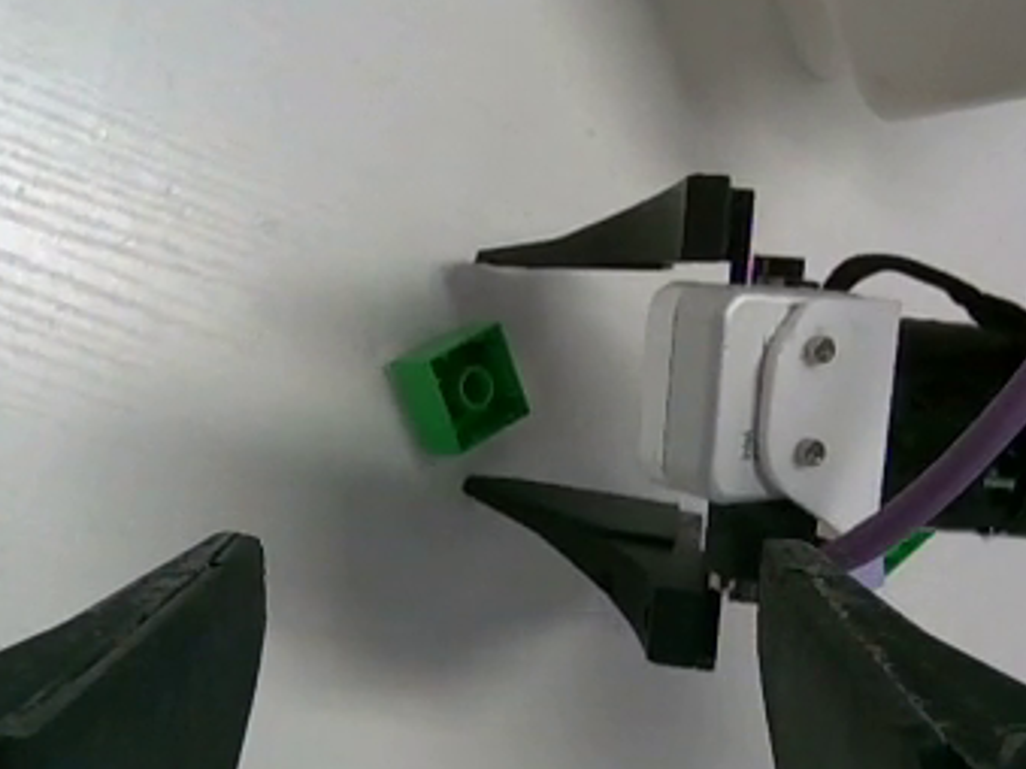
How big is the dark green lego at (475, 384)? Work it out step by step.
Physical span ~ 3.7 cm
Edge pixels: (406, 414), (515, 367)
Span in pixels = sqrt((515 - 406)**2 + (414 - 367)**2) = 119 px
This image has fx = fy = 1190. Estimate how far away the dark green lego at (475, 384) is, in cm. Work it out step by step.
Depth = focal length * physical span / span in pixels = 1190 * 3.7 / 119 = 37.0 cm
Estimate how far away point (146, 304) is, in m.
0.320
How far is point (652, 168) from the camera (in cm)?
44.9
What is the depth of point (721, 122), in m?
0.476
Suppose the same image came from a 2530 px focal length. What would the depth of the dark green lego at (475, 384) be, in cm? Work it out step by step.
Depth = focal length * physical span / span in pixels = 2530 * 3.7 / 119 = 78.7 cm
